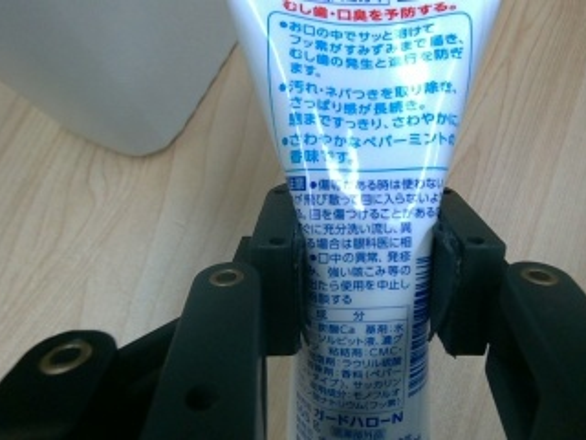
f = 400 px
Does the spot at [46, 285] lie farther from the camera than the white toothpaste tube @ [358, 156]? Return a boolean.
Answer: True
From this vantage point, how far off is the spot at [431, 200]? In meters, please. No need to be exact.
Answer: The camera is 0.08 m from the spot at [431, 200].
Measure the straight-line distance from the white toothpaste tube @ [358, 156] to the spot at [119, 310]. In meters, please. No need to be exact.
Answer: It's about 0.14 m.
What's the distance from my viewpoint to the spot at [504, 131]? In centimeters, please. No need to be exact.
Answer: Looks like 18 cm.
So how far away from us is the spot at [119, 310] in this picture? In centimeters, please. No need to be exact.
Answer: 18 cm.
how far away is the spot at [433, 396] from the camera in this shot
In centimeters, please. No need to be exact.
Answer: It's 16 cm away.
